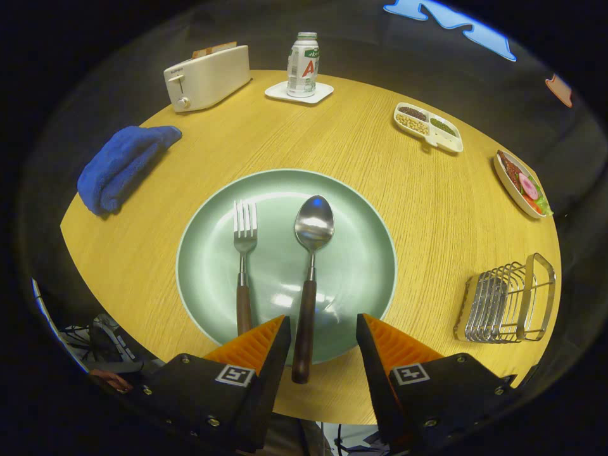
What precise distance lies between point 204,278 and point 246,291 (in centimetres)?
4.8

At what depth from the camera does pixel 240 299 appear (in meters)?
0.163

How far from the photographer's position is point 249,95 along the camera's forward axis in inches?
14.19

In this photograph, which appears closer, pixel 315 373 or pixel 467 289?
pixel 315 373

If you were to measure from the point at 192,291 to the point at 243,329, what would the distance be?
62mm

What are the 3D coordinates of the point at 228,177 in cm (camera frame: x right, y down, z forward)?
(-9.9, -7.5, 25.1)

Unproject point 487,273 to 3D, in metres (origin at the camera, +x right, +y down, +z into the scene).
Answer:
(0.215, 0.060, 0.169)

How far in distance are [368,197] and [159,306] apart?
0.952 feet

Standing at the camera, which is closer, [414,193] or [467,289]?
[467,289]

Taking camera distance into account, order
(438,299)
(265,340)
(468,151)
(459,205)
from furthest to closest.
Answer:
1. (468,151)
2. (459,205)
3. (438,299)
4. (265,340)

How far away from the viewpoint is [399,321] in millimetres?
178

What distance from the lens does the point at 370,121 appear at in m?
0.317

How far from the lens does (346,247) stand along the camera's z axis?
20.5 cm

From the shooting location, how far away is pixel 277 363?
3.75 inches

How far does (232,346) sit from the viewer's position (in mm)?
98

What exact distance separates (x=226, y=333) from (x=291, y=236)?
0.125 m

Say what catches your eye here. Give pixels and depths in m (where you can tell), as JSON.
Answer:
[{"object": "white toaster", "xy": [208, 76]}, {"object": "pale green plate", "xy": [353, 253], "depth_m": 0.202}, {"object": "folded blue cloth", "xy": [119, 166]}, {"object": "wire cutlery holder", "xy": [509, 300]}, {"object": "spoon", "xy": [311, 246], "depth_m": 0.202}, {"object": "fork", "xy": [244, 247], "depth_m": 0.198}]

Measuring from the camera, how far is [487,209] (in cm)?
24.2
